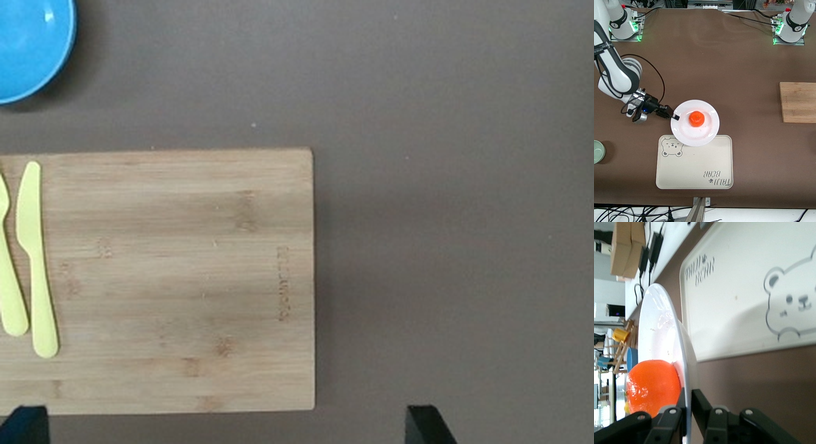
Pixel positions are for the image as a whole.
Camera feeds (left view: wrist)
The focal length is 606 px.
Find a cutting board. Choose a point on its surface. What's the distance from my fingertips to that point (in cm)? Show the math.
Where the fingertips would meet: at (229, 419), depth ≈ 16.4 cm
Cutting board: at (153, 278), depth ≈ 52.4 cm
Ahead = object depth - fingertip depth = 52.4 - 16.4 = 36.0 cm
Right of the fingertips ≈ -8.8 cm
Down from the fingertips ≈ 1.4 cm
Straight-line distance = sqrt(ahead^2 + right^2 + down^2) = sqrt(36.0^2 + (-8.8)^2 + 1.4^2) = 37.1 cm
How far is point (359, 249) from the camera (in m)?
0.534
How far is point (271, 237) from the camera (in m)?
0.518
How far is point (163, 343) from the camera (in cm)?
53.5
